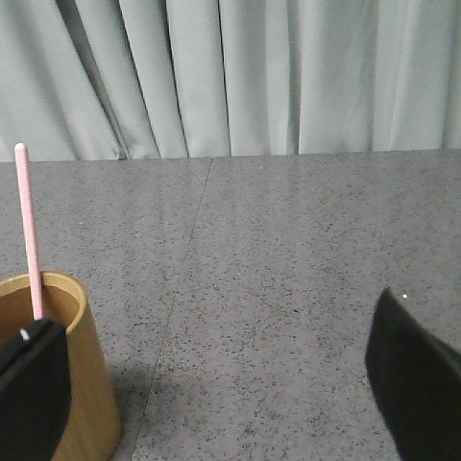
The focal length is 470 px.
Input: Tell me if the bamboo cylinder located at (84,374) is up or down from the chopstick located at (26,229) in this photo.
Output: Down
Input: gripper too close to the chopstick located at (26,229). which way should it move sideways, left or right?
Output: Right
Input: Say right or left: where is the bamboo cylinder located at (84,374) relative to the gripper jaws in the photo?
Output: Left
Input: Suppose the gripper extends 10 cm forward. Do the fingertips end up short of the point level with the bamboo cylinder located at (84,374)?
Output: Yes
